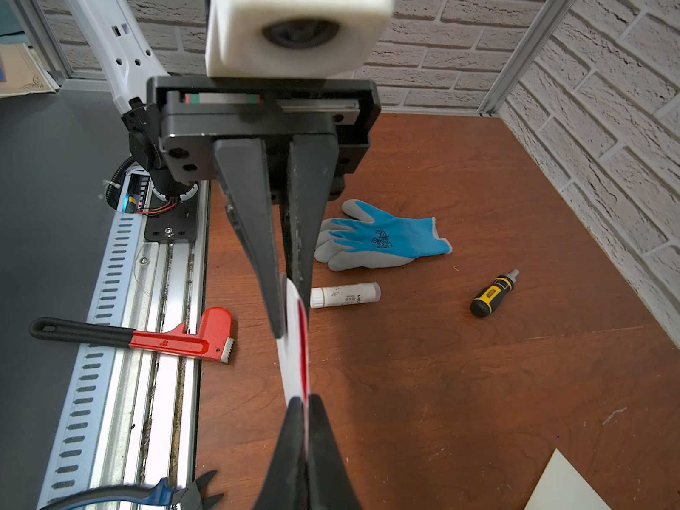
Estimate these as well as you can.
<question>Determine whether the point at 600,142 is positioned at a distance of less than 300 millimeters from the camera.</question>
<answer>no</answer>
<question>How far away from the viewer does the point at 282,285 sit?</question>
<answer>I'd estimate 125 millimeters.</answer>
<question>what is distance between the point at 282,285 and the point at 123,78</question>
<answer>Best guess: 336 millimeters.</answer>
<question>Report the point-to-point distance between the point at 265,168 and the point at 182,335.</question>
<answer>approx 280 millimeters</answer>
